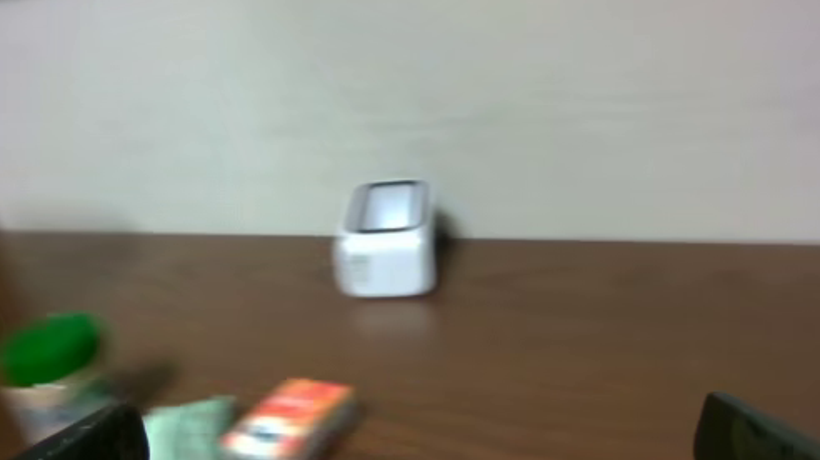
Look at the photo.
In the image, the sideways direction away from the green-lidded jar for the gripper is right.
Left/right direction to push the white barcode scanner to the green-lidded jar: left.
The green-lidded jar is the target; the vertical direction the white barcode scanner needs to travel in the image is down.
